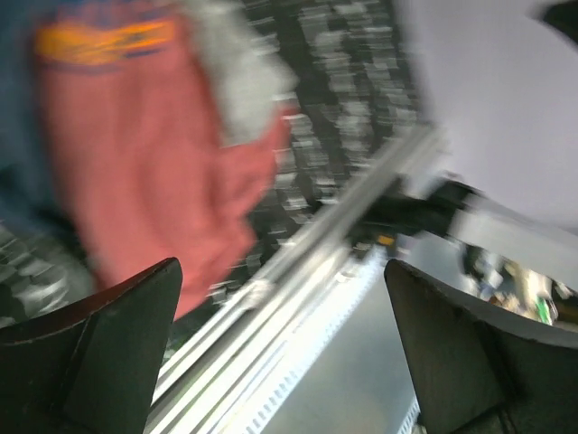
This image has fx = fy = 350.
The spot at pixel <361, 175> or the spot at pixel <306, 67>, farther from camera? spot at pixel <361, 175>
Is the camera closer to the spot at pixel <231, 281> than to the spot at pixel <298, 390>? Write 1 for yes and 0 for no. 1
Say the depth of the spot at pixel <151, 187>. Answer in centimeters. 26.8
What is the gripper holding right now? The gripper isn't holding anything; its two dark fingers are apart with nothing between their tips.
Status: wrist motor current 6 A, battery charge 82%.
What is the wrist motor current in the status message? The wrist motor current is 6 A.
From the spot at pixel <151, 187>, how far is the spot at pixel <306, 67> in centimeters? 31.4
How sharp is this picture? Quite blurry, especially in the background.
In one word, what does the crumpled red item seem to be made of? Fabric
